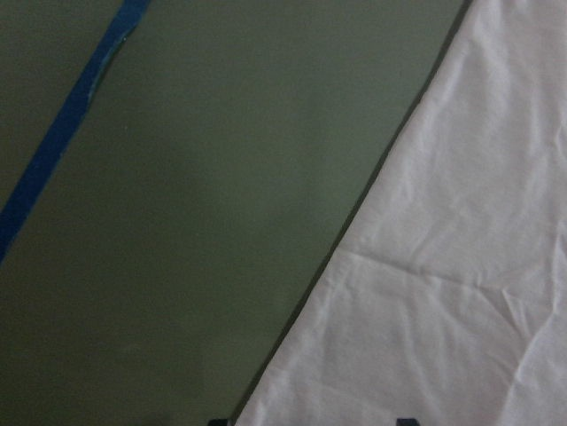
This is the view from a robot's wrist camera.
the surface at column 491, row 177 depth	198 millimeters
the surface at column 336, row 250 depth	186 millimeters
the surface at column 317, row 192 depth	187 millimeters
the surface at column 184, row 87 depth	182 millimeters
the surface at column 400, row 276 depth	190 millimeters
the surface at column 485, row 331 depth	194 millimeters
